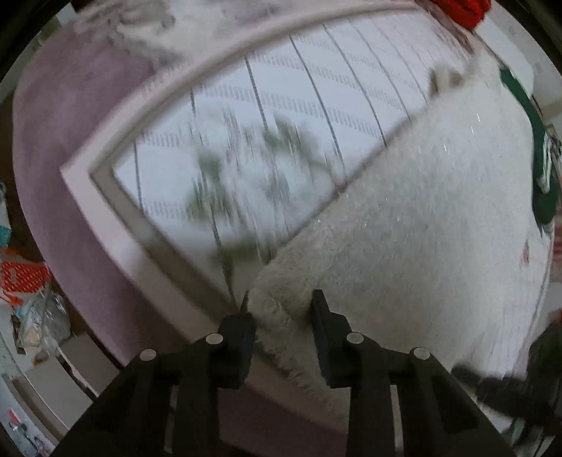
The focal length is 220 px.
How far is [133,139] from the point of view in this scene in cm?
15.3

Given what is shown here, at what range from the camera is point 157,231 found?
0.494 ft

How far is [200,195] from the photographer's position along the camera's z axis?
0.520 feet

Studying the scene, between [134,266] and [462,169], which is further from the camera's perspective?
[462,169]

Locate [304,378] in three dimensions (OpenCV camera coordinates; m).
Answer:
(0.018, 0.118, 0.148)

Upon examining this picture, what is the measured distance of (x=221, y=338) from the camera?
74 mm

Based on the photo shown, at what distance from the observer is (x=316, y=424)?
146 millimetres

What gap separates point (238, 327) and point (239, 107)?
17.0 cm

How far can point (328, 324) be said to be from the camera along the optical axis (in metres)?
0.092

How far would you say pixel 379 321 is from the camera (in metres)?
0.152

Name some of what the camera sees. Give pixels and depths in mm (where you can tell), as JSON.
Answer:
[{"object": "dark green garment", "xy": [539, 166]}, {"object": "large white fuzzy garment", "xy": [419, 224], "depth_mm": 174}, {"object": "bed", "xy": [281, 99], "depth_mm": 177}]

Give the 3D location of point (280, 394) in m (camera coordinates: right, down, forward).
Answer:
(-0.001, 0.137, 0.148)

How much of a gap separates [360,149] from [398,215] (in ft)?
0.220

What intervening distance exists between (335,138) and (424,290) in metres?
0.157

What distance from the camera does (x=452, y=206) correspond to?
7.37 inches

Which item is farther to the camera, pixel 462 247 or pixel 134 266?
pixel 462 247

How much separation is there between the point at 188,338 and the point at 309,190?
148mm

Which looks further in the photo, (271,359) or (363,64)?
(363,64)
